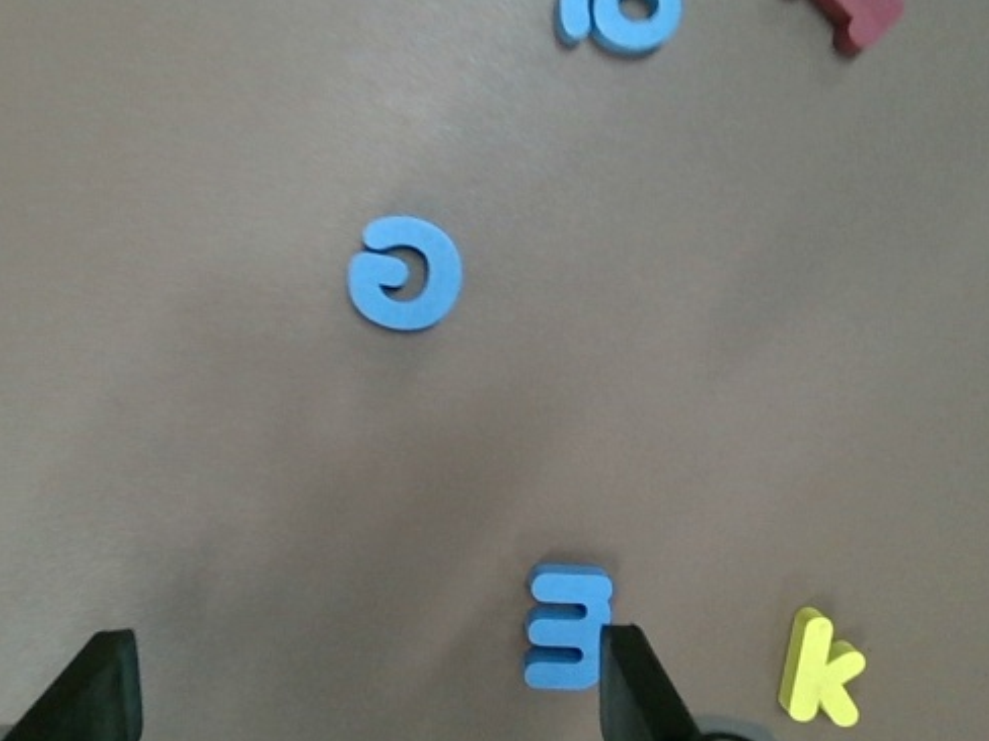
Input: Is the gripper pointing at the small blue letter at 373,276 tightly enough, meaning within 1.2 in? (Y/N)
Output: N
Input: Advance the TCP 1.3 in along its approach direction: would it remain short of the small blue letter at 373,276? (Y/N)
Output: Y
